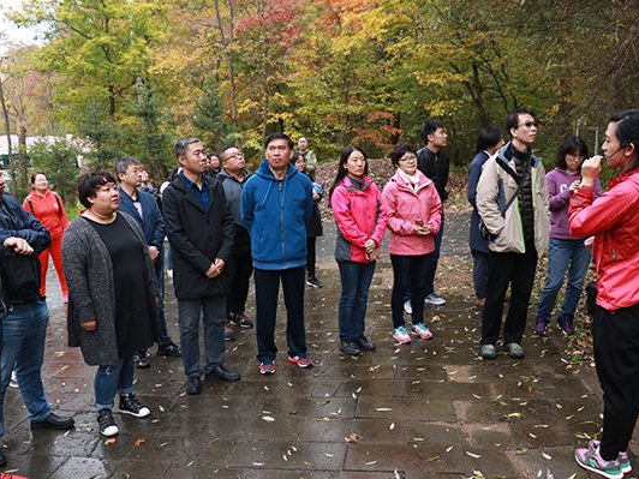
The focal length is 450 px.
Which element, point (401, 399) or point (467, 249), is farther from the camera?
point (467, 249)

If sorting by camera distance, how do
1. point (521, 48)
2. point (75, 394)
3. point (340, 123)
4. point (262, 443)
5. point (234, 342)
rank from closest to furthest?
point (262, 443)
point (75, 394)
point (234, 342)
point (521, 48)
point (340, 123)

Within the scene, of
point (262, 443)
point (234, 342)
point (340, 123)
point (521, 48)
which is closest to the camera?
point (262, 443)

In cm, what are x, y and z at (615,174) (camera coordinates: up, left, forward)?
(177, -807, 1244)

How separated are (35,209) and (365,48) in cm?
1419

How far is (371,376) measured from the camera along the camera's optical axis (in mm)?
4156

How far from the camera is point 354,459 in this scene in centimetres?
296

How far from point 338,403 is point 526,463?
1.42 metres

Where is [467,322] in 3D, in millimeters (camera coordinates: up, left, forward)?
(-990, -1771, 5410)

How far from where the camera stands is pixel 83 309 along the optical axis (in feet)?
10.7

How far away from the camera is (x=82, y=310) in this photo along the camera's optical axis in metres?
3.25

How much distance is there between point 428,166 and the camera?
5.84m

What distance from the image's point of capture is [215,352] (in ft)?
13.9

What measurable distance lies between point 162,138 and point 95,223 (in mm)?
14694

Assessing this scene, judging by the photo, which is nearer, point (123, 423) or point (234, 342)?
point (123, 423)

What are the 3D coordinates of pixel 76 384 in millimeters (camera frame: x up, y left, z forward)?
(-1406, 2353, 4302)

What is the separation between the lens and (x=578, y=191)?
2921 millimetres

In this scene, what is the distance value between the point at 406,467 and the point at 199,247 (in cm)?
247

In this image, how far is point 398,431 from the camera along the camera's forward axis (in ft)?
10.7

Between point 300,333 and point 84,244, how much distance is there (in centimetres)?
214

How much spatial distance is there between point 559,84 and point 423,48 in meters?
4.59

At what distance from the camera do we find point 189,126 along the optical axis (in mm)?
17784
